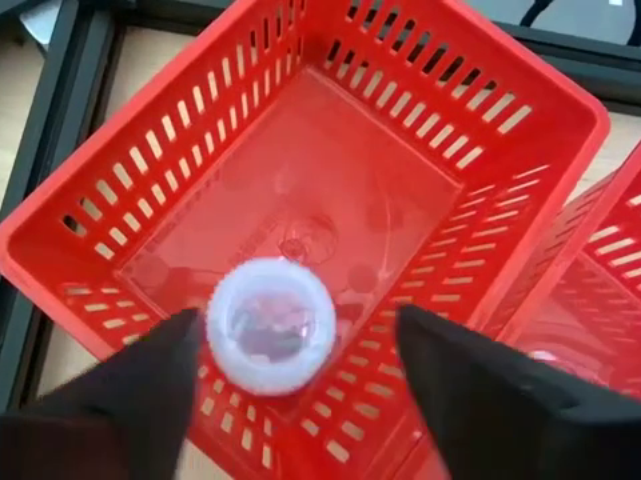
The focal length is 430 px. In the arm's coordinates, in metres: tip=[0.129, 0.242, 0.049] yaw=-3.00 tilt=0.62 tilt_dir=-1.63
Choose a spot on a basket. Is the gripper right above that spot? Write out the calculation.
Basket: at (355, 139)
Where the gripper would land: (266, 333)
Error right in the picture ≈ 0.038 m
Error up in the picture ≈ 0.080 m
Picture right, in the arm's axes = (cos(yaw), sin(yaw)) = (cos(-3.00), sin(-3.00)) = (-0.990, -0.141)
Picture up, in the arm's axes = (-sin(yaw), cos(yaw)) = (0.141, -0.990)
Move = error right × picture right + error up × picture up = 0.038 × (-0.990, -0.141) + 0.080 × (0.141, -0.990) = (-0.026, -0.085) m
Goal = tip + move = (0.129, 0.242) + (-0.026, -0.085) = (0.103, 0.157) m
Distance to move = √((-0.026)² + (-0.085)²) = 0.089 m
Lined up (within 0.02 m)? 0.089 ≥ 0.02, so no
